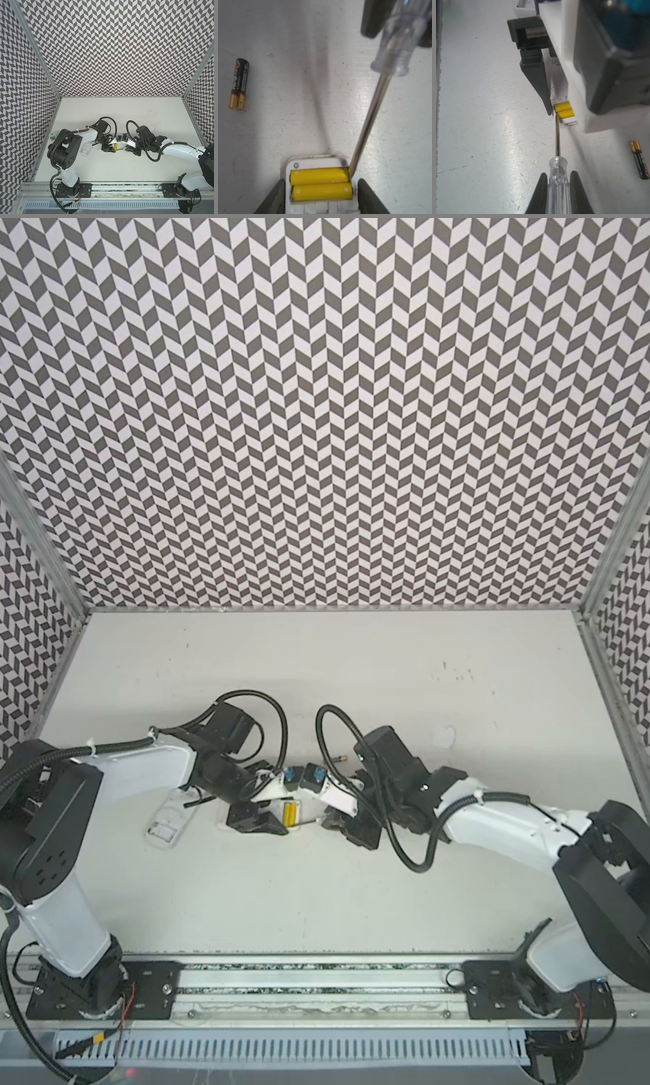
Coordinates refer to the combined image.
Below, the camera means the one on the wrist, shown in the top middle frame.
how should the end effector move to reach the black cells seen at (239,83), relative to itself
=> 2.6 inches to the left, 2.6 inches up, 1.7 inches forward
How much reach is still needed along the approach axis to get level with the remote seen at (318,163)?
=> 0.3 inches
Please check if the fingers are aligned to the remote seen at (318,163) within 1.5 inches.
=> Yes
